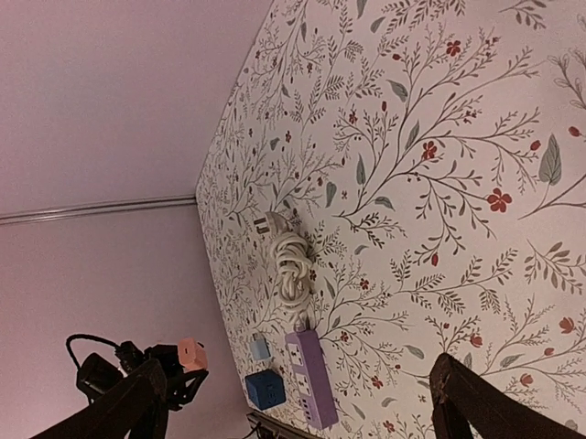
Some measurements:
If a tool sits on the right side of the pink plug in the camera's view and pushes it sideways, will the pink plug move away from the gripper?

yes

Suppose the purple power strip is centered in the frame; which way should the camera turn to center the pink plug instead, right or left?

left

